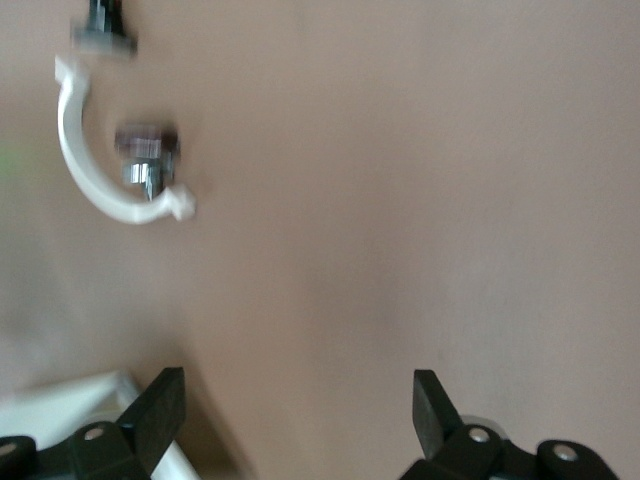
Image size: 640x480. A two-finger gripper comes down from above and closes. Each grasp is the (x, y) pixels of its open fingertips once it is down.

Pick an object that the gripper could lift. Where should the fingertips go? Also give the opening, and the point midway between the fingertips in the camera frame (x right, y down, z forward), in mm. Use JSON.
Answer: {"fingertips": [[113, 173], [126, 228]], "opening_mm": 67, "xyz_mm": [-239, -50, 454]}

